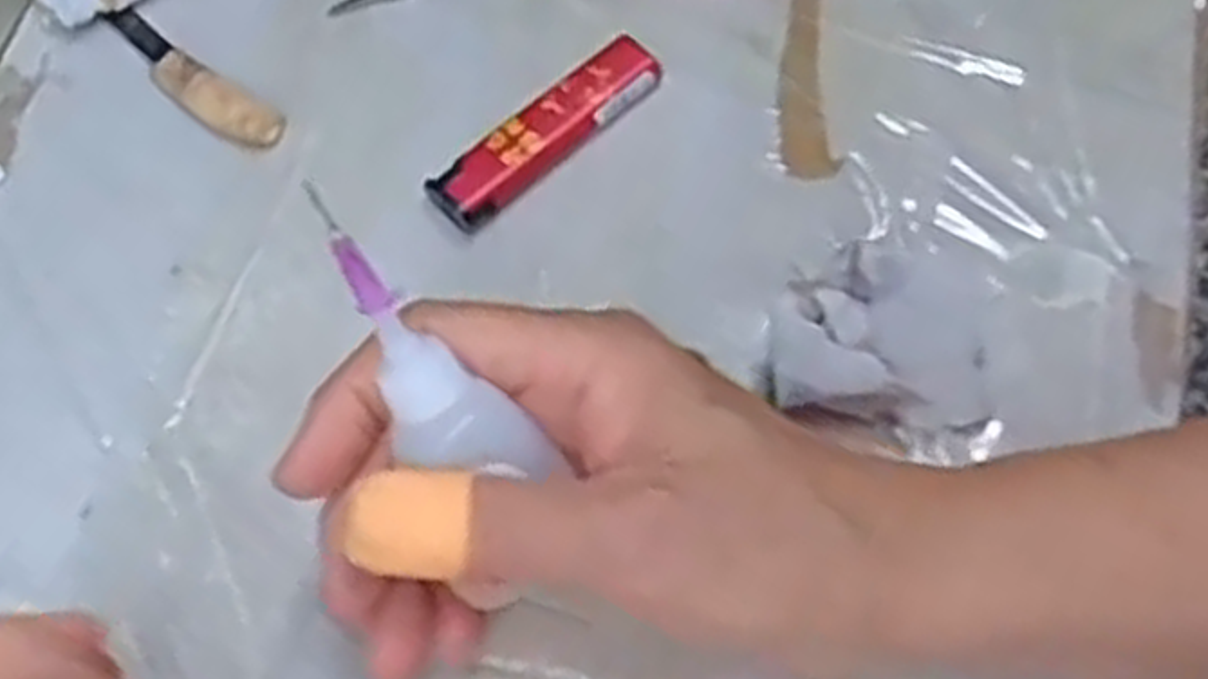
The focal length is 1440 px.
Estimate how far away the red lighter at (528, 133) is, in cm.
41.2
